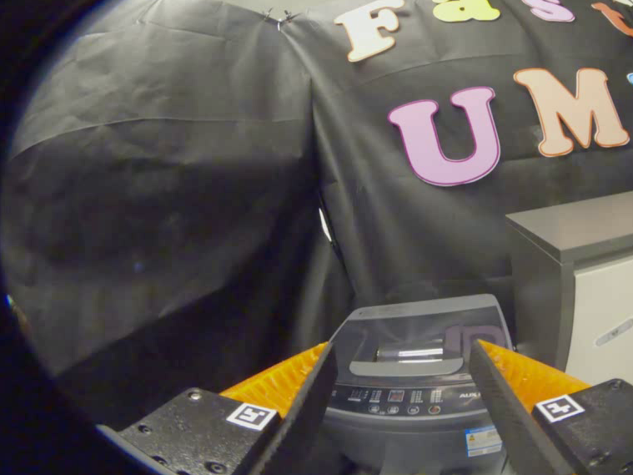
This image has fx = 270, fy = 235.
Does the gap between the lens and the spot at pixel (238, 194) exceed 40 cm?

Yep

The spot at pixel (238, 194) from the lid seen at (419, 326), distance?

42.1 cm

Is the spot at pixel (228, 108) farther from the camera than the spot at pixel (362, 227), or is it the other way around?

The spot at pixel (362, 227)

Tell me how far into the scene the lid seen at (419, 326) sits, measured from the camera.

42.6 cm

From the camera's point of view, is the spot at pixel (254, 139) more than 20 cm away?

Yep

